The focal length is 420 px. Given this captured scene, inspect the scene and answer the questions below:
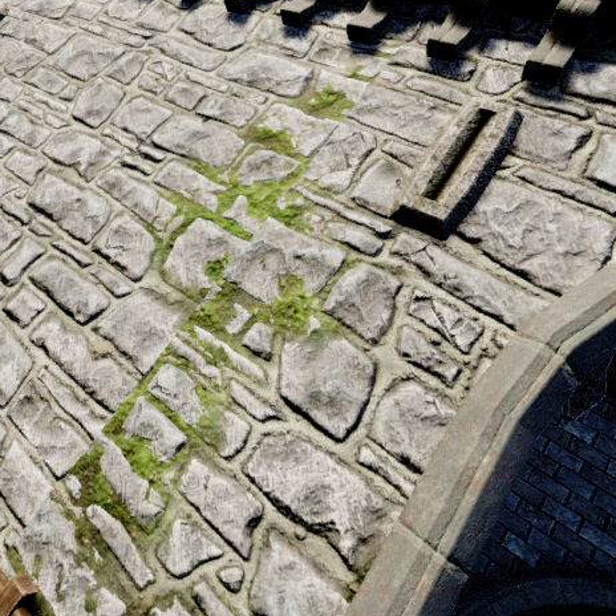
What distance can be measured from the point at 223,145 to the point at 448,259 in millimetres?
2737

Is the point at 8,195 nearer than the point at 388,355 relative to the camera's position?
No

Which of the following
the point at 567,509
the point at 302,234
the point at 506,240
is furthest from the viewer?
the point at 567,509

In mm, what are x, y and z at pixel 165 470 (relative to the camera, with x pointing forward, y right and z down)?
(3413, -1139, 1264)

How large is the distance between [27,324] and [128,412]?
1619 mm

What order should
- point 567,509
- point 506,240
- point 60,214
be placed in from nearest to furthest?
point 506,240
point 60,214
point 567,509

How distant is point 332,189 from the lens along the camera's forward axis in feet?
13.5

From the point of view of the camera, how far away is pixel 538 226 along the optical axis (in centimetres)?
365

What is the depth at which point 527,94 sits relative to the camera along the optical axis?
4.13m

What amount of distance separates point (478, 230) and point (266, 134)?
2.44 m

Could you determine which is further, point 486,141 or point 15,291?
point 15,291

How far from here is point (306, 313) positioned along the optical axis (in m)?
3.69

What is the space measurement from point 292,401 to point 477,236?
6.76ft

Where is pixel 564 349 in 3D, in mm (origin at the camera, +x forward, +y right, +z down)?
(3060, 1689, 254)

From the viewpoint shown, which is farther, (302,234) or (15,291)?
(15,291)

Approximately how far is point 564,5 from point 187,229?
4.23 metres

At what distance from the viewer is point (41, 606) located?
3.21 m

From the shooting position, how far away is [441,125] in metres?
4.17

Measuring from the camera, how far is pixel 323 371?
350 cm

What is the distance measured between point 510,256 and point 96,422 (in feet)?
12.3

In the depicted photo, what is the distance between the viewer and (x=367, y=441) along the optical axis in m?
3.27

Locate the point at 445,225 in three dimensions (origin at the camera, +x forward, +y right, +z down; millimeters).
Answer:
(3681, 1150, -723)

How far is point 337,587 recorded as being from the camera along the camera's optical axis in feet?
9.84
